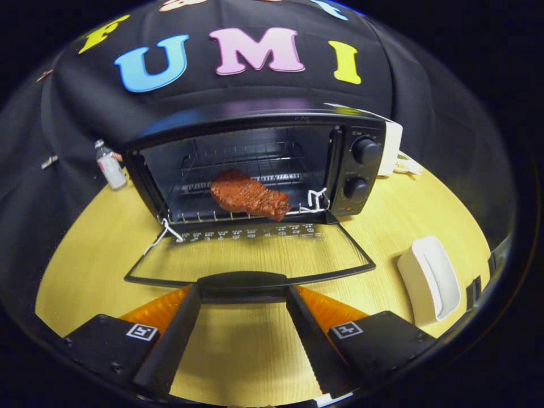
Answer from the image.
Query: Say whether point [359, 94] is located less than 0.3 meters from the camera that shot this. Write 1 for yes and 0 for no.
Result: 0
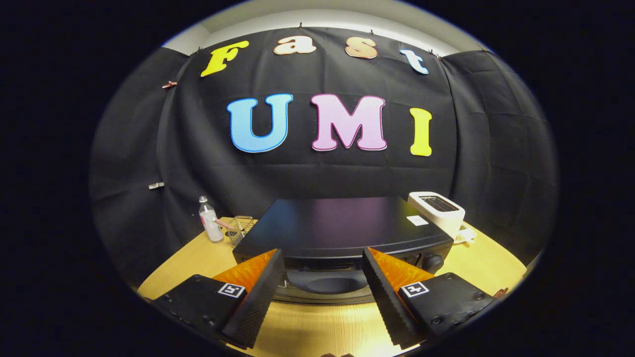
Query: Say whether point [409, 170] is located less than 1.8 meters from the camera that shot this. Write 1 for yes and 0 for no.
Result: 1
